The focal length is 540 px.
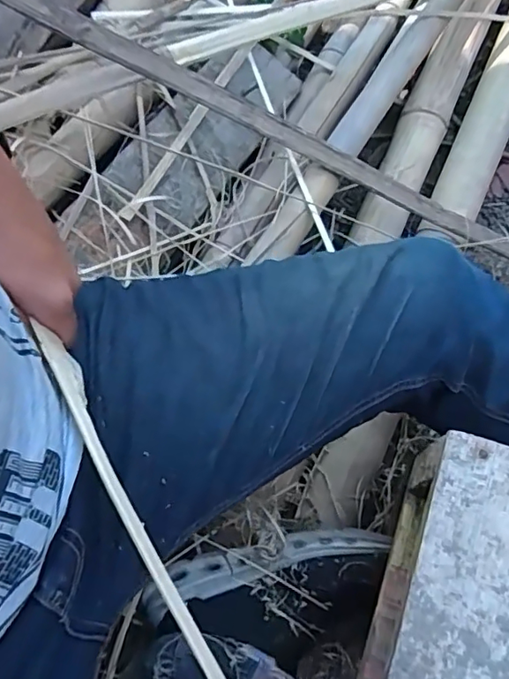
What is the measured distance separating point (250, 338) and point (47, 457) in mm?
167

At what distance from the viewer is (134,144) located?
25.51 inches

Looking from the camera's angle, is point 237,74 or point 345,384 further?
point 237,74

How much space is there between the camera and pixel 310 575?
19.49 inches

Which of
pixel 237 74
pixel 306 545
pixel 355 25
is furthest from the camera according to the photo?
pixel 355 25

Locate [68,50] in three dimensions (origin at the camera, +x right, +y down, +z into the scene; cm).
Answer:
(-21.0, -32.9, 63.3)

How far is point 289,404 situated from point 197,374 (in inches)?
2.90

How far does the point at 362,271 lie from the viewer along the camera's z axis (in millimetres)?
423

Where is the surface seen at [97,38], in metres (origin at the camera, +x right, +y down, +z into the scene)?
(-0.155, -0.300, 0.552)

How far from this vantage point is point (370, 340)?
0.419m

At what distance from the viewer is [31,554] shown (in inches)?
12.26

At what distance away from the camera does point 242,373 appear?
41.5 centimetres

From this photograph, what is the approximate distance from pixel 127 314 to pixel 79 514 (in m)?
0.153

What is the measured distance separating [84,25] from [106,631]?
0.542 m

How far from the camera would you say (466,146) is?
0.788 meters

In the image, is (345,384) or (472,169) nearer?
(345,384)

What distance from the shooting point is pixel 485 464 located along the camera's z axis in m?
0.358

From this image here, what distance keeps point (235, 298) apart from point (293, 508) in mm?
295

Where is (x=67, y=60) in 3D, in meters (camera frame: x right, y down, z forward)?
(-0.219, -0.329, 0.655)

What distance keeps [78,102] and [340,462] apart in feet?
1.641

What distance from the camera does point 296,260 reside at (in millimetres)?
459

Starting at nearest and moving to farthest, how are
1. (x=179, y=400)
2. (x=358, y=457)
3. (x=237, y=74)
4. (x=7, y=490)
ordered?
(x=7, y=490), (x=179, y=400), (x=358, y=457), (x=237, y=74)

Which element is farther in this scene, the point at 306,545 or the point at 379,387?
the point at 306,545
